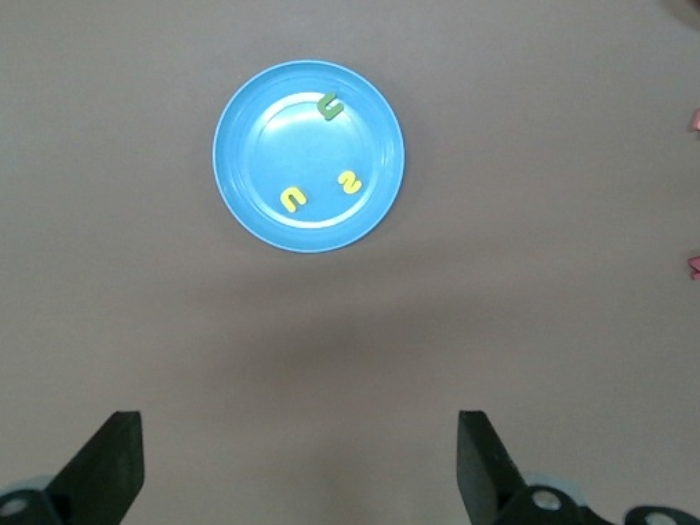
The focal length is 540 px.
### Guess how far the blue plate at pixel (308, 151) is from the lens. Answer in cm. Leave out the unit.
56.8

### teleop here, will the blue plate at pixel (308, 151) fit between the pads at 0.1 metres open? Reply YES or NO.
NO

